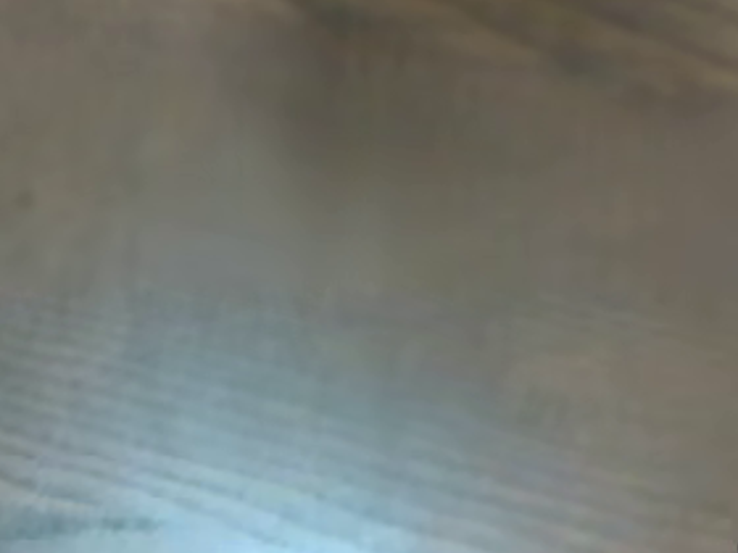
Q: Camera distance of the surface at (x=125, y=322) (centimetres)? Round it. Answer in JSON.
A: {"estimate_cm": 29}
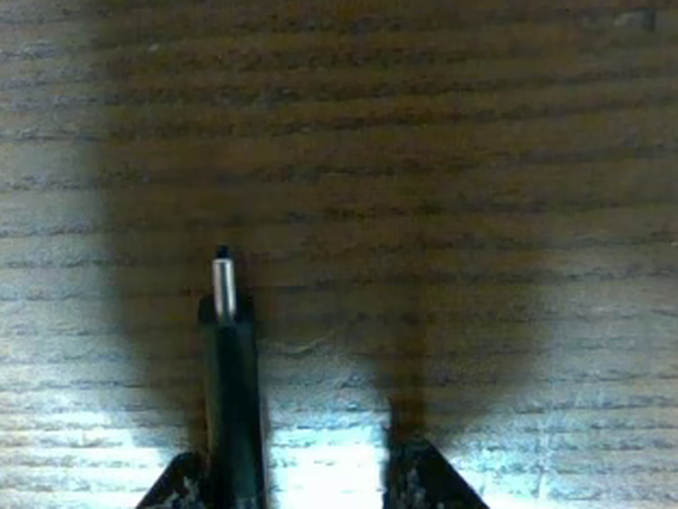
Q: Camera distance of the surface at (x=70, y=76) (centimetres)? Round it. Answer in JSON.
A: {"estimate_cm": 8}
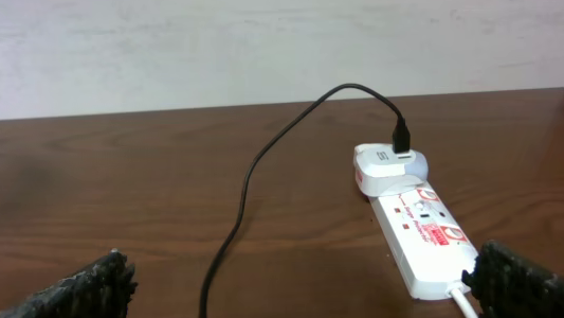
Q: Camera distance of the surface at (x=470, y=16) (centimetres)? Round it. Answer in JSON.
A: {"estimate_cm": 56}
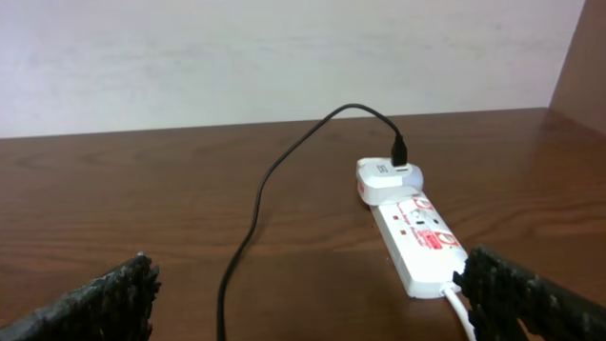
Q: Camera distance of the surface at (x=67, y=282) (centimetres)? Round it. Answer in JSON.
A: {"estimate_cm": 30}
